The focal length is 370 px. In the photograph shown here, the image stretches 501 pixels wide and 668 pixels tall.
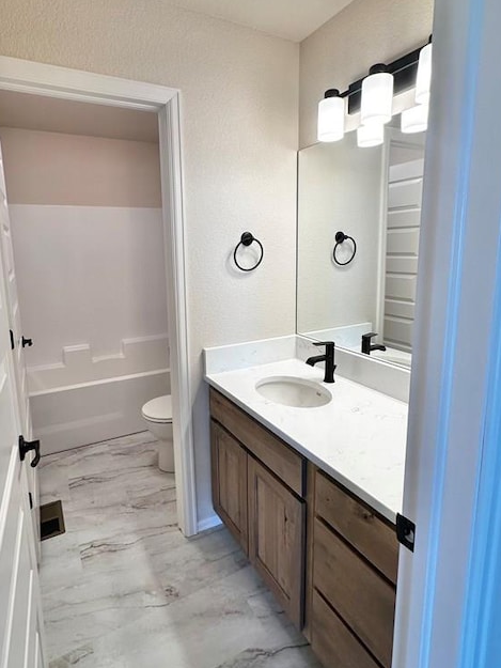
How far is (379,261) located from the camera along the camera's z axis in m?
1.68

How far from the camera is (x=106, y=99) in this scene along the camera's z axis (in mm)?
1427

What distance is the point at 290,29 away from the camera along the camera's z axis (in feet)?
5.54

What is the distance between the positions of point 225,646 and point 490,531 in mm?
1302

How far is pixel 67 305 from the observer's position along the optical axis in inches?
110

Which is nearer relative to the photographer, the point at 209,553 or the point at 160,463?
the point at 209,553

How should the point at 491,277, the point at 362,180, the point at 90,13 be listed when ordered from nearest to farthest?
1. the point at 491,277
2. the point at 90,13
3. the point at 362,180

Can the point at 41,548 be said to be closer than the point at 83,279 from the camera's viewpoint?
Yes

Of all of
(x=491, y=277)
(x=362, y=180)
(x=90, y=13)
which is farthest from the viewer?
(x=362, y=180)

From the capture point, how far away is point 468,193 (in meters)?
0.53

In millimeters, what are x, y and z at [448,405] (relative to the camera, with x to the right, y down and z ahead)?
(301, 106, 610)

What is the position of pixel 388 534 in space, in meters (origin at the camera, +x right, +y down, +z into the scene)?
(0.33, 0.48, 0.98)

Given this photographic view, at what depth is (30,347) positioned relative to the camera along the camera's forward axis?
2.69 m

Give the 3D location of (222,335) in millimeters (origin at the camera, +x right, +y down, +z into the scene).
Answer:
(-149, -3, 1894)

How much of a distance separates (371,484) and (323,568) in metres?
0.40

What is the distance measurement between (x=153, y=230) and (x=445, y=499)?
2902 millimetres

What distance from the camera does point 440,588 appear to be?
68 cm

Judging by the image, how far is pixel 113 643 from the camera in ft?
4.84

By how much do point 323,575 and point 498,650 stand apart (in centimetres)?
62

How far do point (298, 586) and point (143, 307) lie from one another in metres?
2.34

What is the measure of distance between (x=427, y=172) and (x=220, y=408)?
1.42 m

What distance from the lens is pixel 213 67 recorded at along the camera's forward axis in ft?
5.27

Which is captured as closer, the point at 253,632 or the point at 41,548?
the point at 253,632
